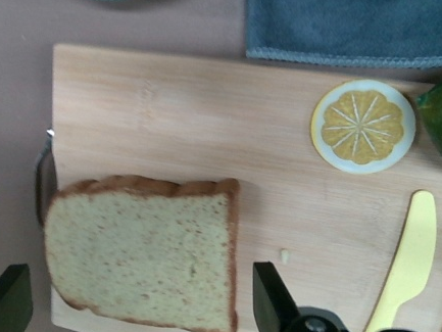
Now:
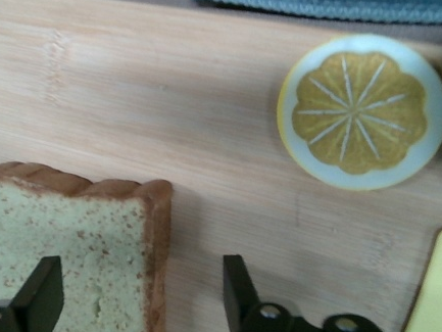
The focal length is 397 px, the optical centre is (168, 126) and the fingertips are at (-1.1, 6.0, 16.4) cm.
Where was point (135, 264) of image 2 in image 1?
[221, 237]
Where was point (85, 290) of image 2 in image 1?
[183, 260]
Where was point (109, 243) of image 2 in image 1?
[202, 225]
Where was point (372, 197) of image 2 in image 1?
[372, 177]
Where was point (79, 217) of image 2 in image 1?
[178, 210]
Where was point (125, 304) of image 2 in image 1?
[213, 265]
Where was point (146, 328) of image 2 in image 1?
[230, 279]
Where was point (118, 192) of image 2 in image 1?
[206, 190]
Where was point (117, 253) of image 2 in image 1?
[208, 231]
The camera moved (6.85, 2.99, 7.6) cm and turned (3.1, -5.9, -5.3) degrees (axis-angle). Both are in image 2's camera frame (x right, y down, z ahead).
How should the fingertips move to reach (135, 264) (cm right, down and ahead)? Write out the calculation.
Match in image 1: (221, 237)
Lens distortion: small
With the camera's turn undone = (221, 237) rotated by (-3.1, 5.9, 5.3) degrees = (253, 269)
Parallax in x = 253 - 135 = 118 px
Pixels from centre = 253 - 168 = 85 px
Depth = (focal length × move right - pixels from centre × move ahead) / parallax = (397 × 6.85 - 85 × 7.6) / 118 = (2719.45 - 646) / 118 = 2073.45 / 118 = 17.6 cm
Right of the camera = (x - centre x) × depth / focal length = (135 - 168) × 17.6 / 397 = -1.5 cm
Down from the camera = (y - centre y) × depth / focal length = (264 - 126) × 17.6 / 397 = 6.1 cm
Offset = (right, down, depth) - fingertips = (-1.5, 6.1, 17.6) - (-1.1, 6.0, 16.4) = (-0.4, 0.1, 1.2) cm
Between the fingers? maybe
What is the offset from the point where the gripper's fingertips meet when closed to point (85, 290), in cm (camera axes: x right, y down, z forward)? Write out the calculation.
Match in image 1: (183, 260)
Lens distortion: small
With the camera's turn undone = (183, 260) rotated by (-3.1, 5.9, 5.3) degrees = (211, 288)
Parallax in x = 211 - 85 = 126 px
Pixels from centre = 211 - 168 = 43 px
Depth = (focal length × move right - pixels from centre × move ahead) / parallax = (397 × 6.85 - 43 × 7.6) / 126 = (2719.45 - 326.8) / 126 = 2392.65 / 126 = 19.0 cm
Right of the camera = (x - centre x) × depth / focal length = (85 - 168) × 19.0 / 397 = -4.0 cm
Down from the camera = (y - centre y) × depth / focal length = (290 - 126) × 19.0 / 397 = 7.8 cm
Offset = (right, down, depth) - fingertips = (-4.0, 7.8, 19.0) - (-1.1, 6.0, 16.4) = (-2.9, 1.8, 2.6) cm
Between the fingers? no
